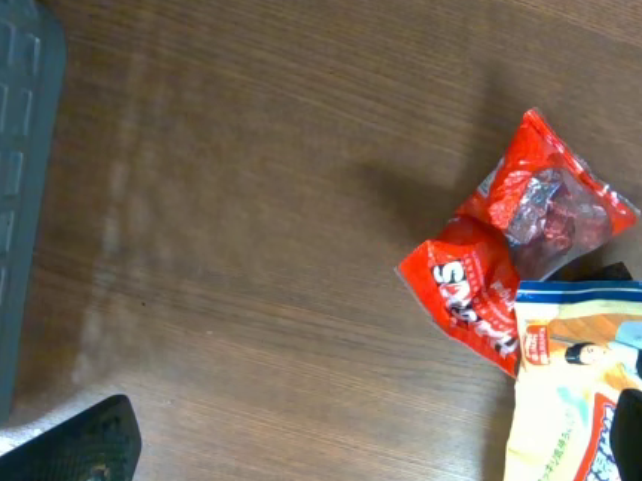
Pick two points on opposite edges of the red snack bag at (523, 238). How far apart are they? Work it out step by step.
Real size ≈ 14.2 cm
Edges: (446, 331), (585, 164)
Apparent size = √((585 − 446)² + (331 − 164)²) = 217 px
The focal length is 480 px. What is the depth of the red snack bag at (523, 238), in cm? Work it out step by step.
Depth = focal length × real size ÷ apparent size = 480 × 14.2 ÷ 217 = 31.4 cm
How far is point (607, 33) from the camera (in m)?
0.33
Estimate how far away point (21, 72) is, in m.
0.28
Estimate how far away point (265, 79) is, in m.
0.33
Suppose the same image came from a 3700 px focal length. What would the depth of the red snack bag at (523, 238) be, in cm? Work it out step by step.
Depth = focal length × real size ÷ apparent size = 3700 × 14.2 ÷ 217 = 242.1 cm
